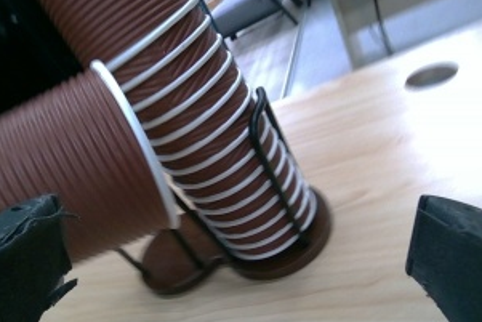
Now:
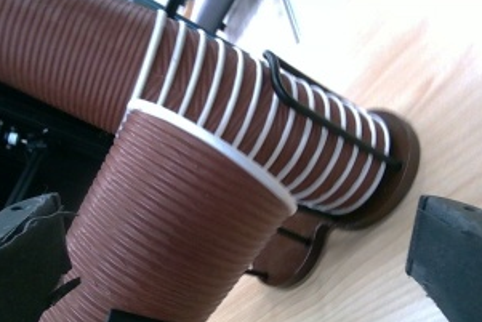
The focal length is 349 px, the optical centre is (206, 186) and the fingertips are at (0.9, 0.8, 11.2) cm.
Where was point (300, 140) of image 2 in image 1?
[243, 179]
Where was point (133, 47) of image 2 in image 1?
[154, 9]
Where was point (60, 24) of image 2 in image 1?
out of view
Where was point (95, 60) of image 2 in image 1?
out of view
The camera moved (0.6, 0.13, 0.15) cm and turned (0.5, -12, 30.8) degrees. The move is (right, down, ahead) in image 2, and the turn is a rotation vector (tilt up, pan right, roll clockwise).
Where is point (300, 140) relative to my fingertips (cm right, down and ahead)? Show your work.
Same point in image 1: (243, 179)
Lens distortion: small
Corrected for the turn = (243, 179) rotated by (-0.5, 12, -30.8) degrees = (308, 143)
Parallax in x = 308 - 300 = 8 px, too small to triangulate
Estimated depth: about 23.0 cm
Right of the camera = (x - centre x) * depth / focal length = (300 - 206) * 23.0 / 349 = 6.2 cm
Down from the camera = (y - centre y) * depth / focal length = (140 - 186) * 23.0 / 349 = -3.0 cm
Offset = (right, down, depth) - fingertips = (6.2, -3.0, 23.0) - (0.9, 0.8, 11.2) = (5.3, -3.8, 11.8) cm
Between the fingers? no
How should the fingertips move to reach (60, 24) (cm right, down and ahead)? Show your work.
Same point in image 1: out of view, so can't triangulate
Estimated depth: about 18.9 cm
Right of the camera = (x - centre x) * depth / focal length = (60 - 206) * 18.9 / 349 = -7.9 cm
Down from the camera = (y - centre y) * depth / focal length = (24 - 186) * 18.9 / 349 = -8.8 cm
Offset = (right, down, depth) - fingertips = (-7.9, -8.8, 18.9) - (0.9, 0.8, 11.2) = (-8.8, -9.6, 7.7) cm
Between the fingers? no
